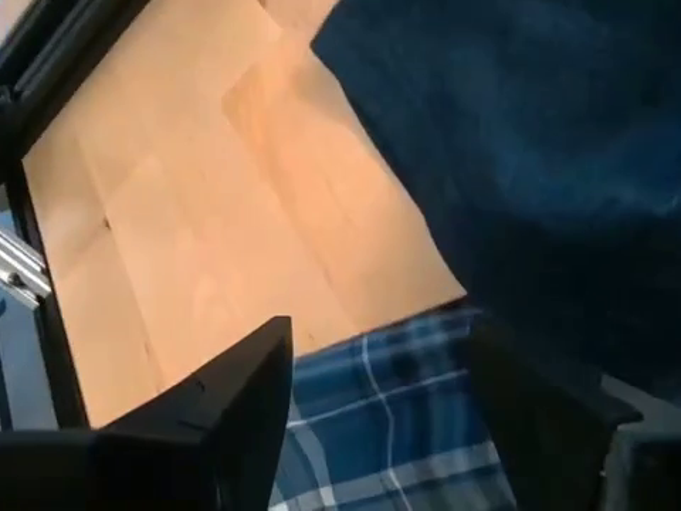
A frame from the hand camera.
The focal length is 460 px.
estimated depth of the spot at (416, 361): 0.141 m.
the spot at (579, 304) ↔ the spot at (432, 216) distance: 0.050 m.
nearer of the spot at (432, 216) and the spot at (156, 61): The spot at (432, 216).
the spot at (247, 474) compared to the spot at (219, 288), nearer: The spot at (247, 474).
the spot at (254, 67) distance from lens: 0.212 m.
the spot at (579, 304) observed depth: 0.115 m.
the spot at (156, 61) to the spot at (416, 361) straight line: 0.216 m.
